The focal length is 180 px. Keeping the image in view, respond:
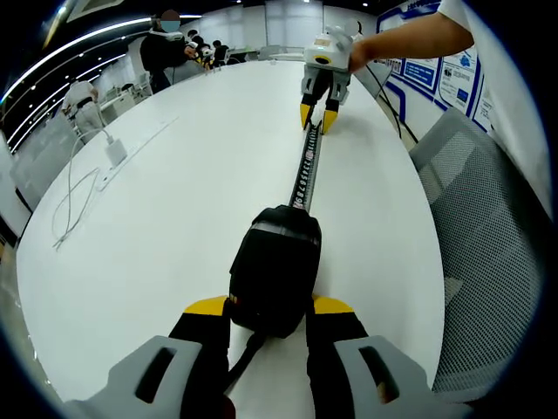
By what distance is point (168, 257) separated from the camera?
17.2cm

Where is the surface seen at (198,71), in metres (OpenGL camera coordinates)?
(-0.584, 1.100, -1.033)

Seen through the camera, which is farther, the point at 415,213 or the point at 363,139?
the point at 363,139

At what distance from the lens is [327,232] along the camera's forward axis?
0.189 metres

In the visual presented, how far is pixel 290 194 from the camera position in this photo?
22.3 cm

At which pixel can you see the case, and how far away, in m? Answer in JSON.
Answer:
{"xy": [275, 267], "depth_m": 0.081}

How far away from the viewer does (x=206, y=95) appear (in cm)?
53.9

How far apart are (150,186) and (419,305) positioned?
392mm

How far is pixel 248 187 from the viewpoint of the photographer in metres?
0.232

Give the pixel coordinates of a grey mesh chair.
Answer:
[475, 201]

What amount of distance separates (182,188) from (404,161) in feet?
1.253

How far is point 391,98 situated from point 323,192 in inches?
143.84

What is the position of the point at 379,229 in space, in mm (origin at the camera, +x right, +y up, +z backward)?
(123, -19, -189)

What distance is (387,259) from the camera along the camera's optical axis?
0.165m

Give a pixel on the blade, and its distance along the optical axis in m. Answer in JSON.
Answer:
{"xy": [307, 166], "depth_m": 0.242}

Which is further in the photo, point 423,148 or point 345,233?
point 423,148

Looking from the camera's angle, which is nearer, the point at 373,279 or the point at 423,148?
the point at 373,279

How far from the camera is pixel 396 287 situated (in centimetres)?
14.5

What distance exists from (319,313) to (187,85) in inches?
45.60

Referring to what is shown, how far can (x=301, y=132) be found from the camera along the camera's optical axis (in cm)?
32.1
